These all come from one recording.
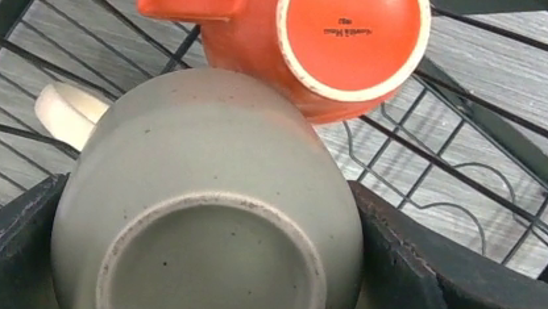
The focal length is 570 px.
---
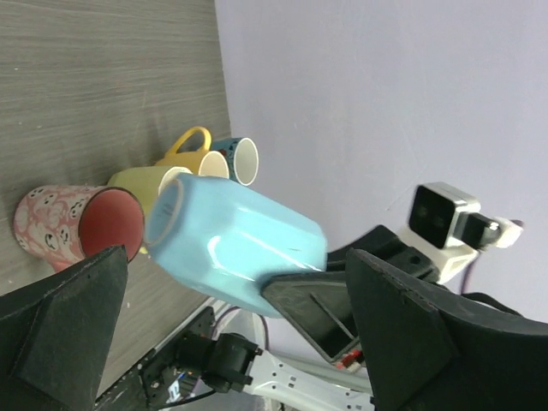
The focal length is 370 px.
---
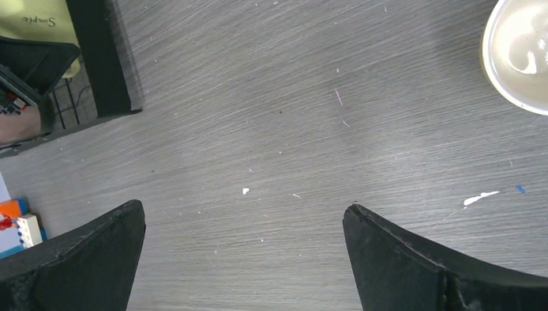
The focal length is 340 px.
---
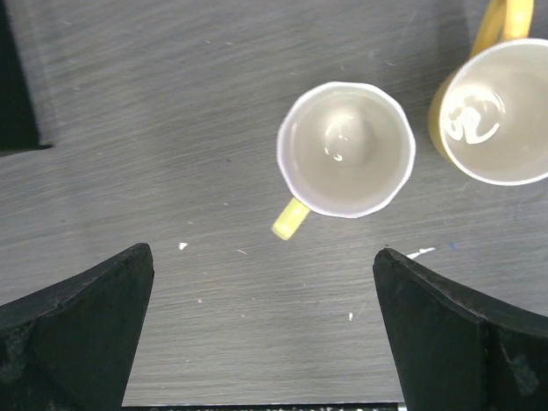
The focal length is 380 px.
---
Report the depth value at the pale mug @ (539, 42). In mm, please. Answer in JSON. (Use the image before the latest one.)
{"value_mm": 259}
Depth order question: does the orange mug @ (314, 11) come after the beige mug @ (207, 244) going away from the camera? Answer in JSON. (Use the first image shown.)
{"value": true}
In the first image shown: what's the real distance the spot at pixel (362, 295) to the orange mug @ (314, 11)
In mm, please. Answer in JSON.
{"value_mm": 65}
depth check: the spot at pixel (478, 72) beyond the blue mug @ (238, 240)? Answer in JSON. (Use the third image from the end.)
{"value": true}
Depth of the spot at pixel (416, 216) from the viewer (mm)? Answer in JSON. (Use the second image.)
{"value_mm": 309}
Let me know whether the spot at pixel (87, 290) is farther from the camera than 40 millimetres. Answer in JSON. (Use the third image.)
{"value": true}
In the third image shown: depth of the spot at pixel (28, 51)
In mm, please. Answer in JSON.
{"value_mm": 327}
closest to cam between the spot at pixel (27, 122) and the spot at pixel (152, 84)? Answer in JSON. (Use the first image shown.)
{"value": "spot at pixel (152, 84)"}
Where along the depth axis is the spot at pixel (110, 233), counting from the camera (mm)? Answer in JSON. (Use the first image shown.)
{"value_mm": 95}
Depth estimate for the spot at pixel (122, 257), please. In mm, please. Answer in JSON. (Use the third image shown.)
{"value_mm": 118}
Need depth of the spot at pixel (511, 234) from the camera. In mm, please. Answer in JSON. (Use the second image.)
{"value_mm": 281}
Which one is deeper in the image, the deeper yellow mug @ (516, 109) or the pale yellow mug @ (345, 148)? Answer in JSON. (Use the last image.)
{"value": "pale yellow mug"}
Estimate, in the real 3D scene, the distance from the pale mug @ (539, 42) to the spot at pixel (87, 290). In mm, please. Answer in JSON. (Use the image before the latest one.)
{"value_mm": 318}
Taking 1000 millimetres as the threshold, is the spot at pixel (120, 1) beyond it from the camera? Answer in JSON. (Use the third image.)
{"value": false}
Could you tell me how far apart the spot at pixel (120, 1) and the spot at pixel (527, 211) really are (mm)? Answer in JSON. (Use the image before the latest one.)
{"value_mm": 488}
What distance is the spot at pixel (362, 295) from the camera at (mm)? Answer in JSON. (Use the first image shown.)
{"value_mm": 116}
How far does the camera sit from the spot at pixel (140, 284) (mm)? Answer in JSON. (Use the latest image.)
{"value_mm": 132}
